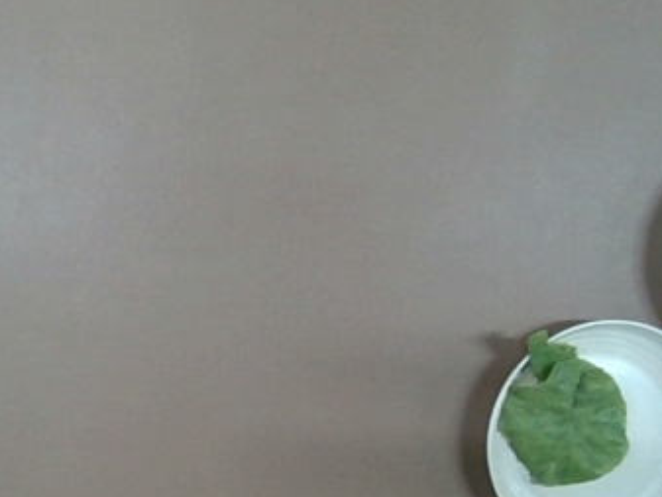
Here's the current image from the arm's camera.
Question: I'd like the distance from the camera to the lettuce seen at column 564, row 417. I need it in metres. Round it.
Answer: Around 0.64 m.

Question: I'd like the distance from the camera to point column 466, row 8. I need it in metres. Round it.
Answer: Around 0.65 m.

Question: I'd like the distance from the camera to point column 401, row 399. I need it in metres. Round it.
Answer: Around 0.63 m.

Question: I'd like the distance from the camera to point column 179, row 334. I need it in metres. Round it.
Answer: Around 0.60 m.

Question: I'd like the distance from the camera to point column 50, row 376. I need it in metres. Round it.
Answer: Around 0.58 m.

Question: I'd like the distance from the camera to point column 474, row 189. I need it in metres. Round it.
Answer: Around 0.65 m.

